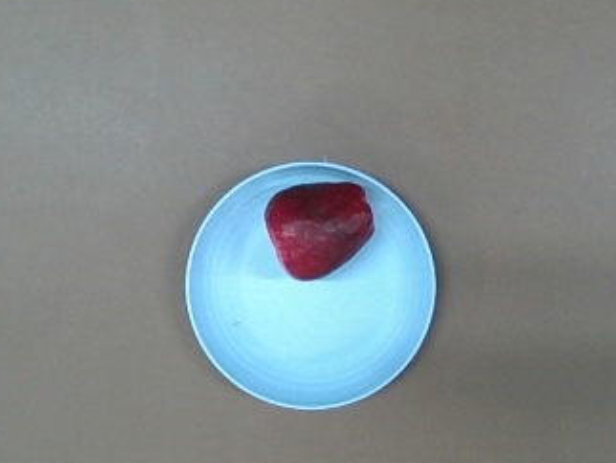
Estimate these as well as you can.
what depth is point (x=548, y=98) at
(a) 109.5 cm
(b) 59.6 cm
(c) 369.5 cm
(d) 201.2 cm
b
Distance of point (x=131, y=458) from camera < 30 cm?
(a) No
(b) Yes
a
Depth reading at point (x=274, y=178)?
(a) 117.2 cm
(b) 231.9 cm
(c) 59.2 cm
c
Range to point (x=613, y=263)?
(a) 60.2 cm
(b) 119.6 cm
a
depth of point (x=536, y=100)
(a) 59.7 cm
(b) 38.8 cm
a
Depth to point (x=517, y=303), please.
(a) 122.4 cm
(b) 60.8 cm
b
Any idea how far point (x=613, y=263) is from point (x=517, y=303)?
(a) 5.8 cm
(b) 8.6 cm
b
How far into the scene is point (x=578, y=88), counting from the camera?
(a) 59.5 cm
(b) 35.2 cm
a
